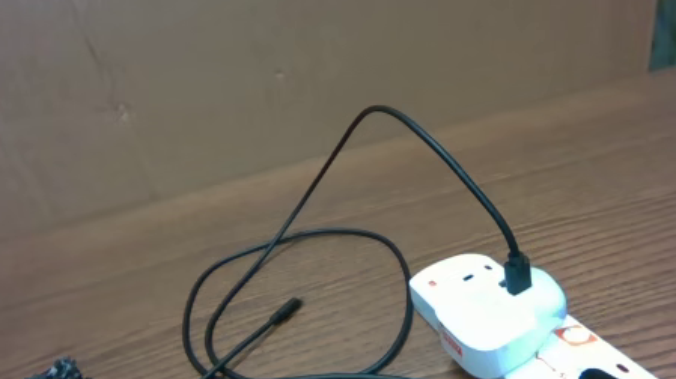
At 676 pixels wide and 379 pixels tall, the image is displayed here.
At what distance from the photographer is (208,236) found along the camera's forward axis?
516 mm

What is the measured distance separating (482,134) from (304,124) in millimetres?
217

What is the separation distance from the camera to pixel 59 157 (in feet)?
1.958

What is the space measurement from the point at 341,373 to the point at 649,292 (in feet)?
0.693

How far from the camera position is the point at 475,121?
0.626m

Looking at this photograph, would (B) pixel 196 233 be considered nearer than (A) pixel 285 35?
Yes

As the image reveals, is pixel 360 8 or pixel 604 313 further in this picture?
pixel 360 8

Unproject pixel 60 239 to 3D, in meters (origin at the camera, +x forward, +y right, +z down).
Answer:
(0.590, -0.337, 0.062)

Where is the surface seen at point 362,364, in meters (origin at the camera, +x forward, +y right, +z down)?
(0.321, 0.016, 0.117)

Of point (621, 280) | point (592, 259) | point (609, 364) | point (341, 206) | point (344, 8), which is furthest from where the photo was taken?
point (344, 8)

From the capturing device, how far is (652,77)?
62.6 cm

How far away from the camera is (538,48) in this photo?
618 mm

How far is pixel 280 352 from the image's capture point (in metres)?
0.346

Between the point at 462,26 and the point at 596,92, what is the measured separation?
0.636ft

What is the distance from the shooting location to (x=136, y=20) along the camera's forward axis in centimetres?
54.8

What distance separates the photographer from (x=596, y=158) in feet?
1.586

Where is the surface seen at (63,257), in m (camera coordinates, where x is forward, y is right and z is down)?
(0.548, -0.311, 0.078)

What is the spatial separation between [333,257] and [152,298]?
0.169 metres

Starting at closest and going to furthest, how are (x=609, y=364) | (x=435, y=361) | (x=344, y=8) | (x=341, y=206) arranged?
(x=609, y=364)
(x=435, y=361)
(x=341, y=206)
(x=344, y=8)

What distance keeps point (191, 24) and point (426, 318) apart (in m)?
0.419

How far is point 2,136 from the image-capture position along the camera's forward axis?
57.9 cm

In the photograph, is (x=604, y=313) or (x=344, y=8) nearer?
(x=604, y=313)

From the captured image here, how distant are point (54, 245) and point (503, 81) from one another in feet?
1.936
